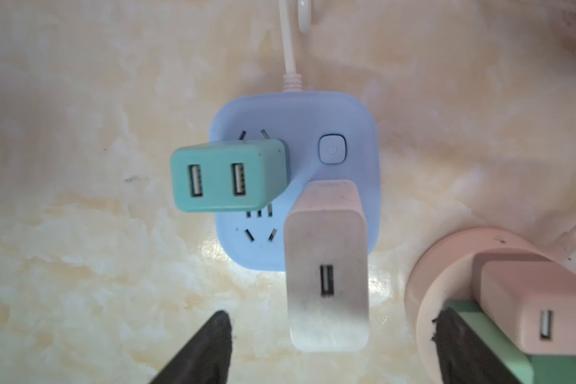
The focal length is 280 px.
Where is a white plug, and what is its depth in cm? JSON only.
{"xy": [326, 223], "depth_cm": 10.4}
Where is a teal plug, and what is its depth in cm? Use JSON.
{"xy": [228, 176], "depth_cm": 11.3}
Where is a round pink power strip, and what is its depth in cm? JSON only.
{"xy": [440, 277], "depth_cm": 16.7}
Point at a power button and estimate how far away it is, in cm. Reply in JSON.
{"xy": [331, 143], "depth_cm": 15.6}
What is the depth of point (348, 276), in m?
0.106
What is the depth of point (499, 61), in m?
0.176
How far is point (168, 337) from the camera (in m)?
0.212
